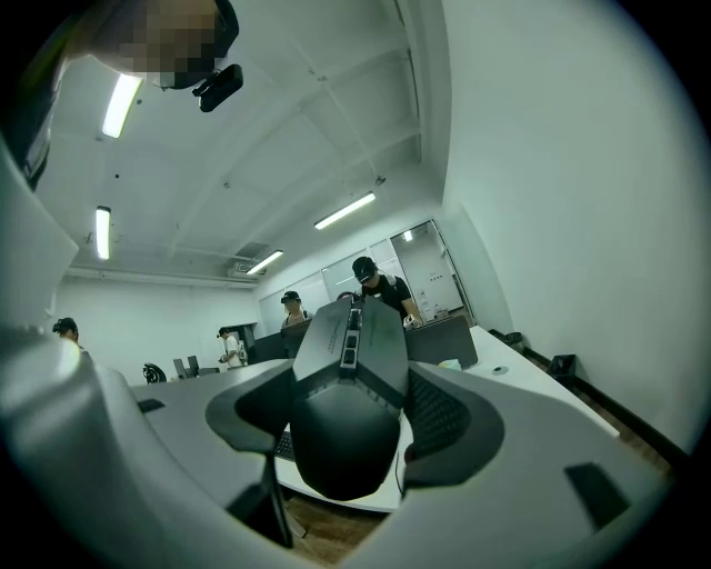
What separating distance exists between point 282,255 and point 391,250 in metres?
2.748

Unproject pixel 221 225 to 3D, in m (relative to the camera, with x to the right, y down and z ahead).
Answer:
(-2.679, -1.126, 2.750)

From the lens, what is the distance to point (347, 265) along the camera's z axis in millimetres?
3468

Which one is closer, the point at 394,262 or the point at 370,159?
the point at 370,159

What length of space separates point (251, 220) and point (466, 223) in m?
3.879

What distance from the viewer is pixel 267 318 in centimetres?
433.6

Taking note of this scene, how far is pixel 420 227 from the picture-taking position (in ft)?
10.234

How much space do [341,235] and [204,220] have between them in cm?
275.9

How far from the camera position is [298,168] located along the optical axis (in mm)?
2355

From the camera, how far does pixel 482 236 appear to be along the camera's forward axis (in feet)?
5.664

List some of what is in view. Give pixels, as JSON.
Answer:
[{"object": "dark grey wired mouse", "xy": [347, 389]}]

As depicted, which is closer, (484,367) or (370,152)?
(484,367)

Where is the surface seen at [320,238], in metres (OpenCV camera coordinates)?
(-0.789, -0.973, 3.705)

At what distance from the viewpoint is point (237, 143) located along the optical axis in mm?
1514

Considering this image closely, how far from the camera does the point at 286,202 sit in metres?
2.796

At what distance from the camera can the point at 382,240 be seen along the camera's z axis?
319.2 centimetres

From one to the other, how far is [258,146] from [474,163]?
8.498 ft
